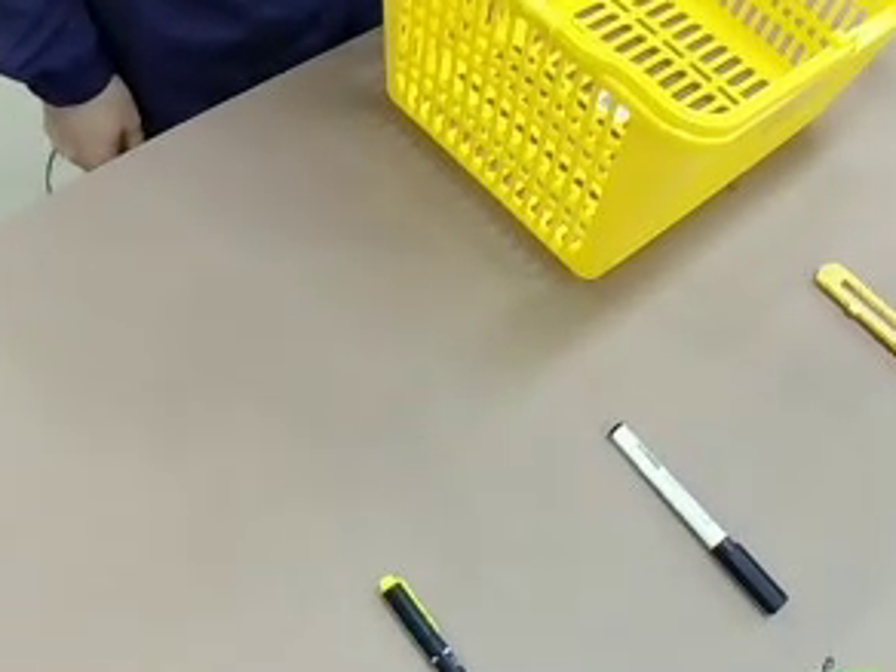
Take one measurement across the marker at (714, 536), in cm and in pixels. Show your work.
Physical size ≈ 13.7 cm
Opposite edges: (613, 426), (779, 607)
Size in the image = √((779 - 613)² + (607 - 426)²) = 246 px
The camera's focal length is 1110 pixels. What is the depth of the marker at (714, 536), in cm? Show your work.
Depth = focal length × physical size / size in the image = 1110 × 13.7 / 246 = 61.8 cm
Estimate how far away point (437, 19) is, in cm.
59.2
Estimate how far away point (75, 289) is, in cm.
60.4
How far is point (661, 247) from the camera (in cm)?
69.3
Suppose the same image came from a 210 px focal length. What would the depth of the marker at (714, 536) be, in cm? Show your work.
Depth = focal length × physical size / size in the image = 210 × 13.7 / 246 = 11.7 cm
